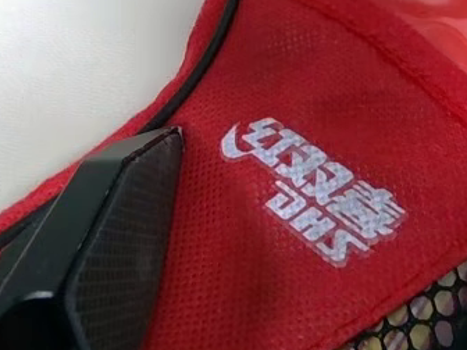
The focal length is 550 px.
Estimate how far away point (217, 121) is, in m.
0.103
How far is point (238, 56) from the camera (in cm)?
11.0
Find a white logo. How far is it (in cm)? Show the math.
Location: (335, 213)
Edges: (223, 140), (379, 240)
Span in the image = √((379 - 223)² + (240 - 140)²) = 185 px
True span ≈ 3.3 cm
Distance from the camera = focal length · true span / span in the image = 550 · 3.3 / 185 = 9.8 cm
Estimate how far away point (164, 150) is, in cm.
8.9
